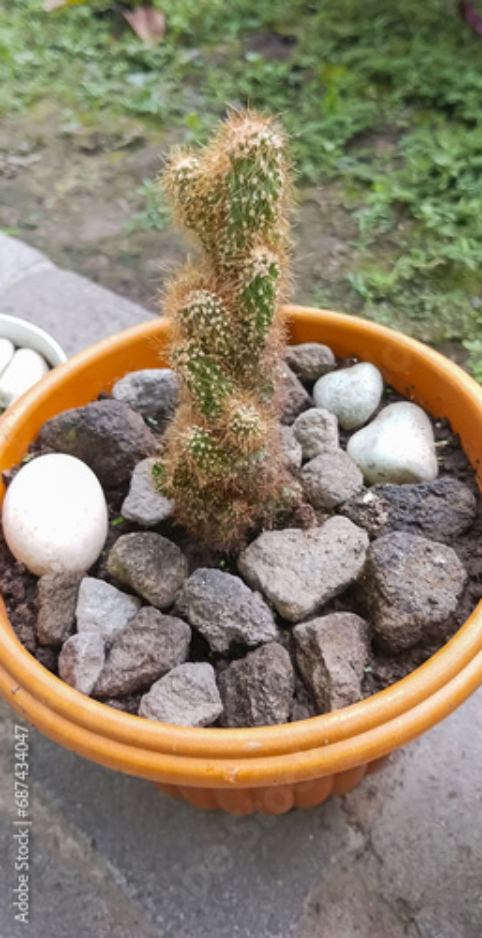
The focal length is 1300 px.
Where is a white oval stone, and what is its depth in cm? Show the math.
Pixel: (396, 447)
Edge pixels: (349, 454), (434, 439)
Apparent size = √((434 - 349)² + (454 - 439)²) = 86 px
Actual size ≈ 3.4 cm
Distance = focal length · actual size / apparent size = 1300 · 3.4 / 86 = 51.4 cm
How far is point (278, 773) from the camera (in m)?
0.426
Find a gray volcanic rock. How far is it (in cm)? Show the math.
Pixel: (415, 509)
Edge pixels: (340, 511), (475, 507)
Apparent size = √((475 - 340)² + (511 - 507)²) = 135 px
Actual size ≈ 5.2 cm
Distance = focal length · actual size / apparent size = 1300 · 5.2 / 135 = 50.1 cm
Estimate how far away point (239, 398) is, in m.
0.447
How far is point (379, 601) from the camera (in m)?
0.470
